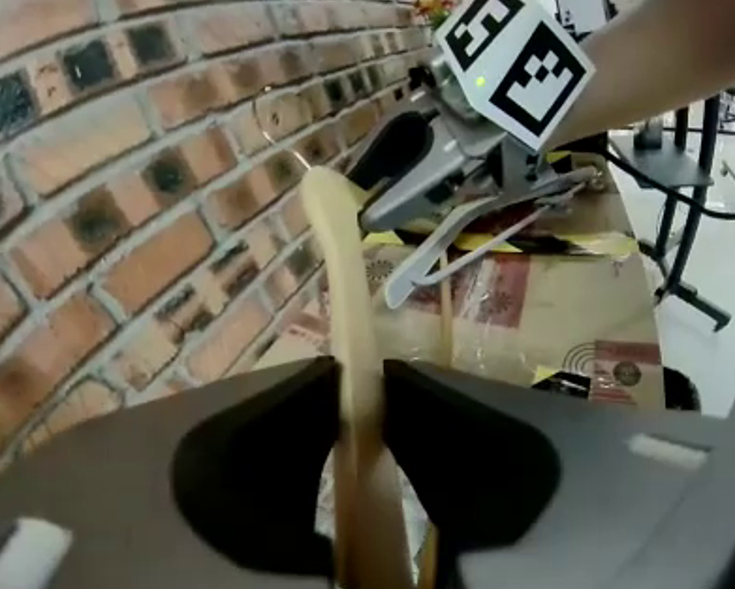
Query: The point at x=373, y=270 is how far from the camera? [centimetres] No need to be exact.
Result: It's roughly 42 centimetres from the lens.
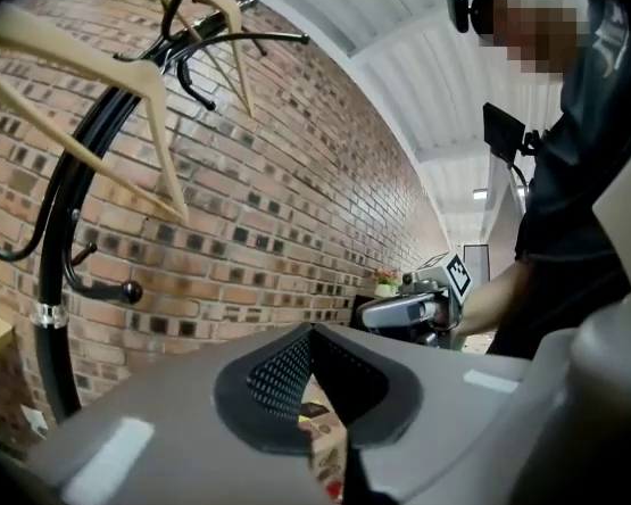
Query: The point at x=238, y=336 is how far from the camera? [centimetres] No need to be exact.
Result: It's roughly 49 centimetres from the lens.
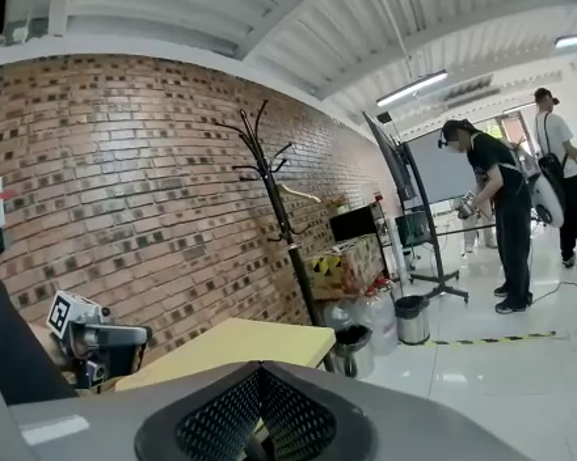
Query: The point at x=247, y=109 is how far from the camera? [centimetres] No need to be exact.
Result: It's roughly 146 centimetres from the lens.
